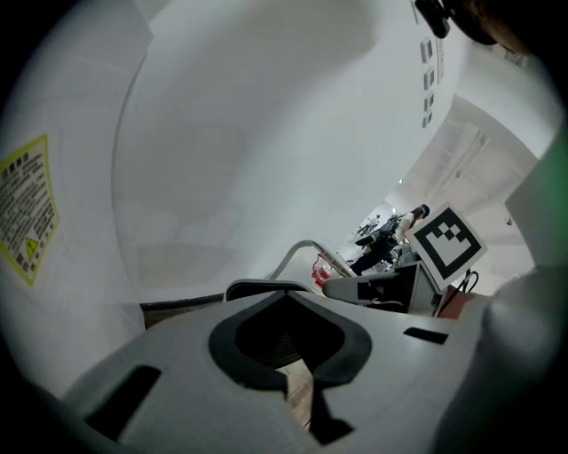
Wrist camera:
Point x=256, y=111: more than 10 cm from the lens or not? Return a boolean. true
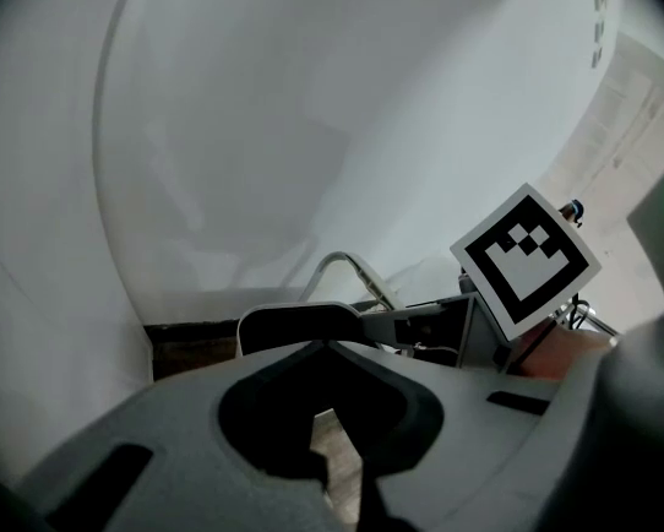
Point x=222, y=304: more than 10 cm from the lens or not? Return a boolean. true
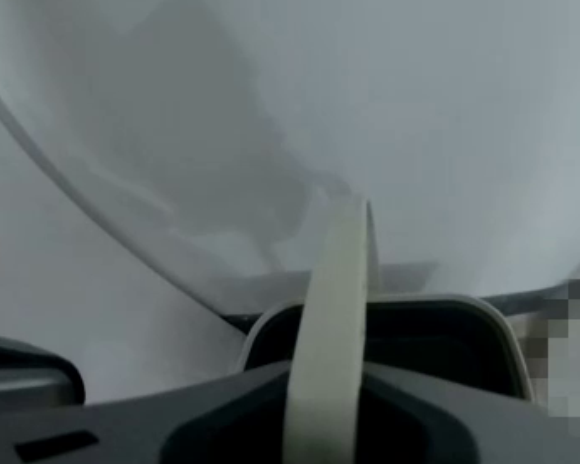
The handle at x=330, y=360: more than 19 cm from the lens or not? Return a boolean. false
